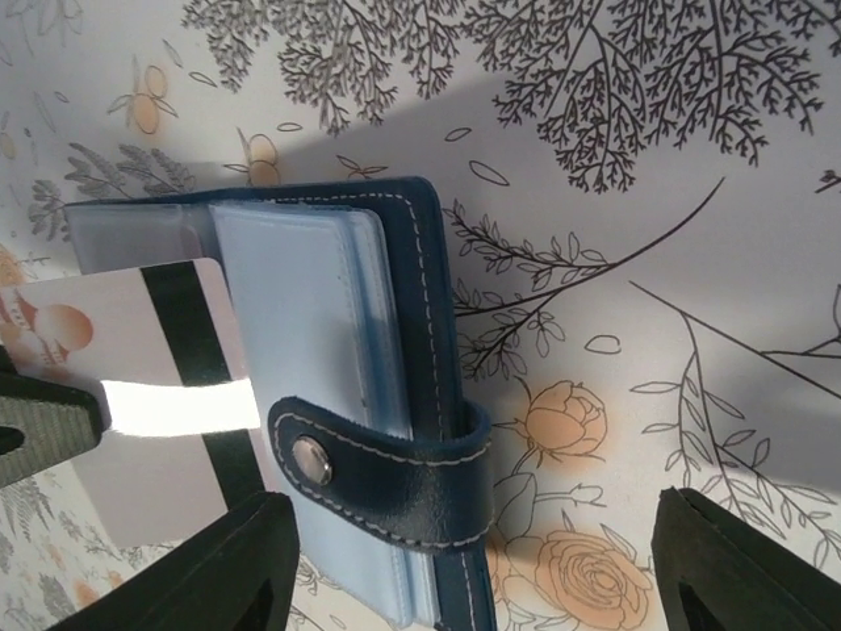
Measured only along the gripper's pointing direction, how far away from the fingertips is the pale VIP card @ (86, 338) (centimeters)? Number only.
4.9

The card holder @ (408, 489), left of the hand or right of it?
left

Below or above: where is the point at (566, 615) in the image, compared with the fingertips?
below

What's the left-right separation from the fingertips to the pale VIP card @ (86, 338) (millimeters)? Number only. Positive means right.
-98

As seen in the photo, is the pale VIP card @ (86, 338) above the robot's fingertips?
yes

